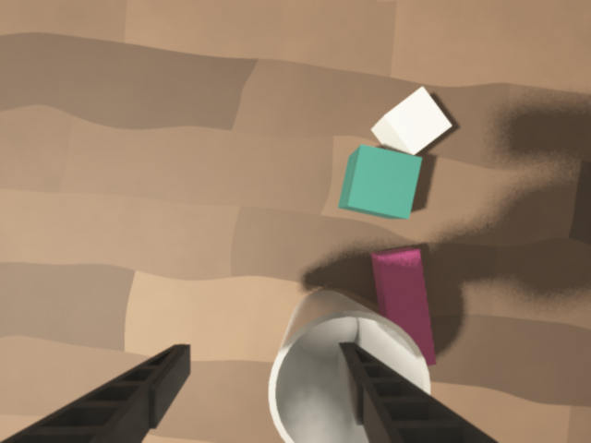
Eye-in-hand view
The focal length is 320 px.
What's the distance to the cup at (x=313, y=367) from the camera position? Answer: About 22.2 cm
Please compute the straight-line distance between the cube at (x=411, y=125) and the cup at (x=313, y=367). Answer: About 17.7 cm
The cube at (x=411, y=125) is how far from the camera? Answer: About 21.1 cm
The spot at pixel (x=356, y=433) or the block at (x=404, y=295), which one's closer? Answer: The spot at pixel (x=356, y=433)
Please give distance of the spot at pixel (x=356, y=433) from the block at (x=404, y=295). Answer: About 9.2 cm
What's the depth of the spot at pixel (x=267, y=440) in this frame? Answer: About 24.2 cm
